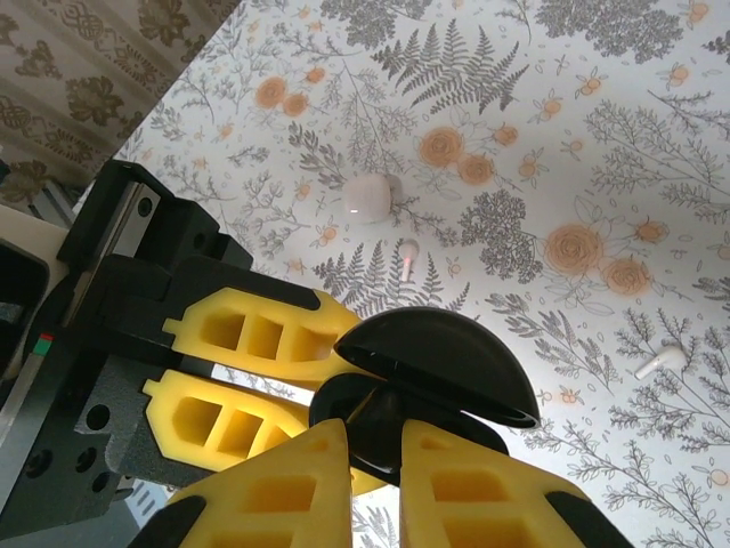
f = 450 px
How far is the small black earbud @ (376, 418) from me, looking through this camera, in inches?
3.5in.
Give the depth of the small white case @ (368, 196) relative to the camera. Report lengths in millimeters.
398mm.
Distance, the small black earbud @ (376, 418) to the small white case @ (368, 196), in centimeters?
32.4cm.
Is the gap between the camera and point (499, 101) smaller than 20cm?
No.
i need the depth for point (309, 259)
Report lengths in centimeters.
42.4cm.
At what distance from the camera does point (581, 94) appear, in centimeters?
37.3cm.
